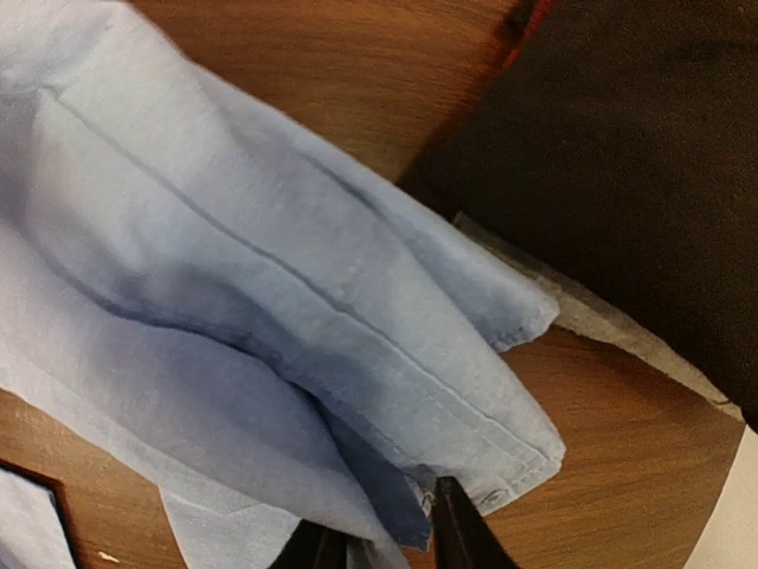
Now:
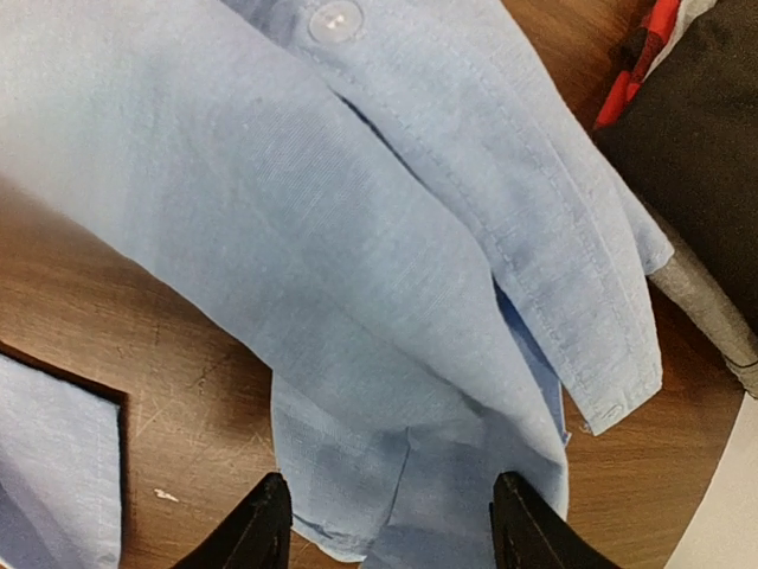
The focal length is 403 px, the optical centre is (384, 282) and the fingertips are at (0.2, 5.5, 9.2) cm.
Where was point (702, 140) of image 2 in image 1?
[579, 147]
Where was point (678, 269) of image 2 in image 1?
[592, 316]
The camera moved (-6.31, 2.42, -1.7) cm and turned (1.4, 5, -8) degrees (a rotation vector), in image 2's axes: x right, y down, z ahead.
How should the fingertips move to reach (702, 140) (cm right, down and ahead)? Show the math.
Match in image 1: (579, 147)
Lens distortion: too large to triangulate
Depth ≈ 9.3 cm
Right of the camera ≈ 10.0 cm
Down from the camera ≈ -4.4 cm
Offset = (right, down, depth) - fingertips = (10.0, -4.4, 9.3) - (0.2, 5.5, 9.2) = (9.8, -9.9, 0.1) cm
Would the fingertips close on that exact spot? no
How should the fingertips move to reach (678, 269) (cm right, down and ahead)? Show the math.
Match in image 1: (592, 316)
Lens distortion: too large to triangulate
Depth ≈ 12.4 cm
Right of the camera ≈ 11.1 cm
Down from the camera ≈ -0.5 cm
Offset = (right, down, depth) - fingertips = (11.1, -0.5, 12.4) - (0.2, 5.5, 9.2) = (10.9, -6.0, 3.2) cm
Would the fingertips close on that exact spot? no
